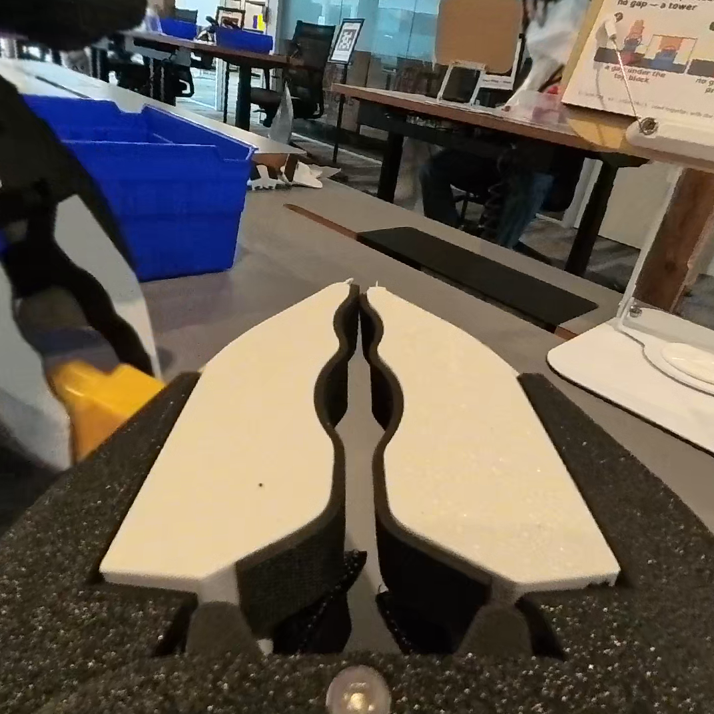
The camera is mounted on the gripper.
Depth to the point at column 127, row 689, please. Answer in metres. Reply in plain English. From the lens, the point at column 127, row 689 is about 0.051m away.
Camera distance of the point at column 432, row 83 (metres)? Reply in plain English. The point at column 432, row 83 lies at roughly 4.597m from the camera.
Which one's nearer, the point at column 206, row 585 or the point at column 421, row 274? Reply in plain English. Between the point at column 206, row 585 and the point at column 421, row 274, the one closer to the camera is the point at column 206, row 585.
Could you estimate how far the point at column 495, row 18 is from the camera (metres)? Reply in plain English. The point at column 495, row 18 sits 1.787m from the camera.
The point at column 574, row 1 is it farther from camera than the point at column 282, row 175? Answer yes or no. yes
Distance between the point at column 574, row 1 and the point at column 127, row 689 please
Answer in metres. Reply in plain English. The distance of the point at column 574, row 1 from the point at column 127, row 689 is about 2.394m.
What is the distance between the point at column 206, row 585 and the point at column 495, row 18, measured point to point (metres)? Reply in plain English. The actual distance between the point at column 206, row 585 and the point at column 495, row 18 is close to 2.157m.
